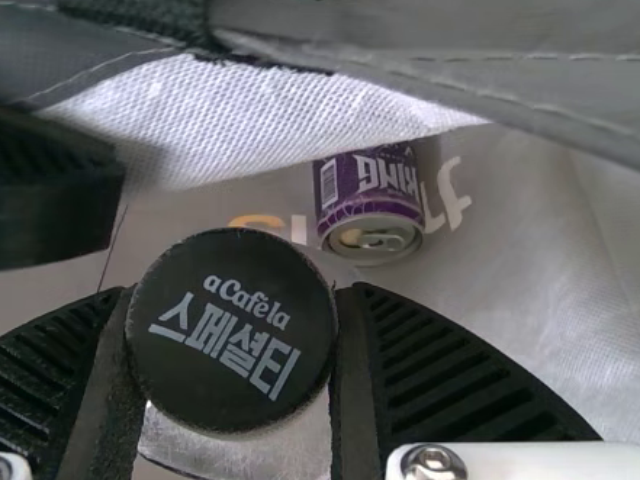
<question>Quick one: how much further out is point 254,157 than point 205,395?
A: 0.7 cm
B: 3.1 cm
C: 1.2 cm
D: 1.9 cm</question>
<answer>B: 3.1 cm</answer>
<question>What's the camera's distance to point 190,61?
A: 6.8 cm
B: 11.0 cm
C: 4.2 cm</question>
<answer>B: 11.0 cm</answer>
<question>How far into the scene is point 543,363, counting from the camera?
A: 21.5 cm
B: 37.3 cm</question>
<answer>A: 21.5 cm</answer>
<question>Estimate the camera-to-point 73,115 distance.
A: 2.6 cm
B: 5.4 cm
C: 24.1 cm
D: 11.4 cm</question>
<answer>D: 11.4 cm</answer>
